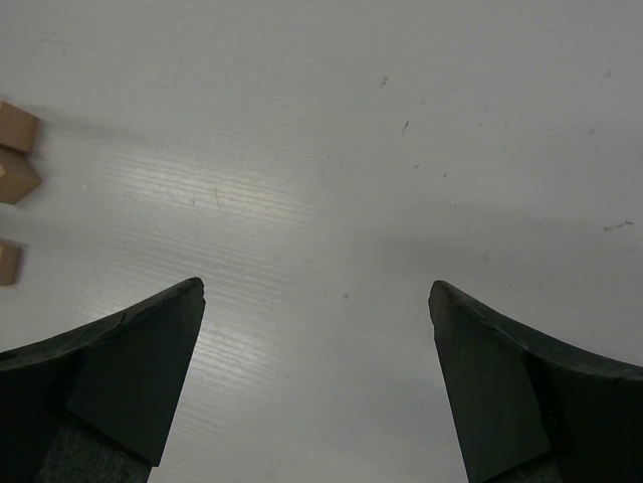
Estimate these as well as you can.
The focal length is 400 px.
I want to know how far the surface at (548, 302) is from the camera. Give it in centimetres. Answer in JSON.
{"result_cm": 24.8}

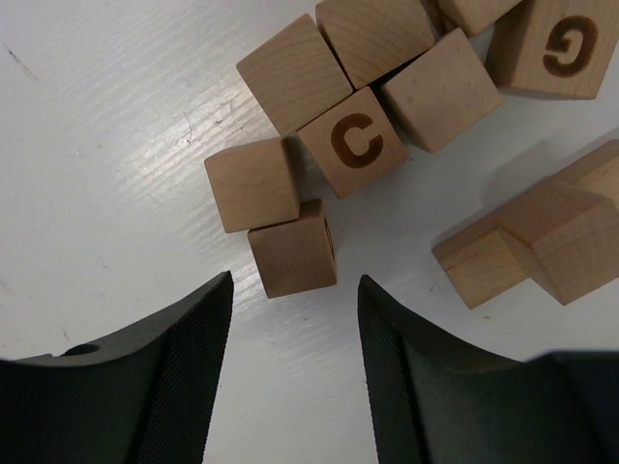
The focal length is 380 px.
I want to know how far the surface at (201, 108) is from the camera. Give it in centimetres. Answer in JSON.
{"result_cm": 16.1}

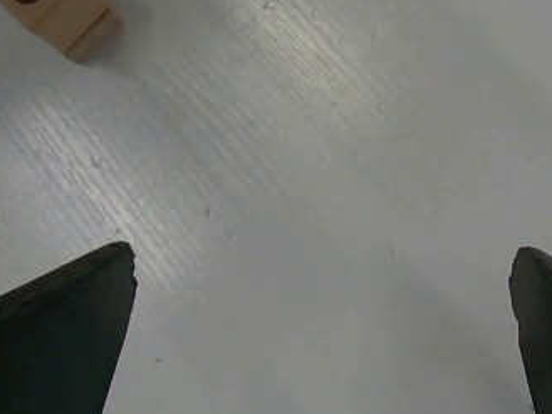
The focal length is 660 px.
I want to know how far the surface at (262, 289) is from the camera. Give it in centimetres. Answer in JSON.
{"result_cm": 29.2}

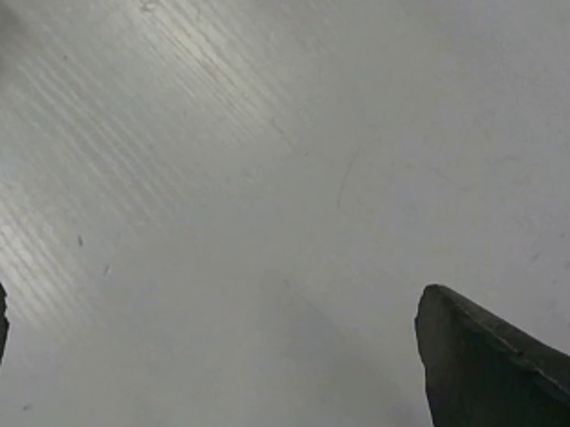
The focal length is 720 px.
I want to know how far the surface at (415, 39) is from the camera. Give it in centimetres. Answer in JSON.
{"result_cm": 28.8}

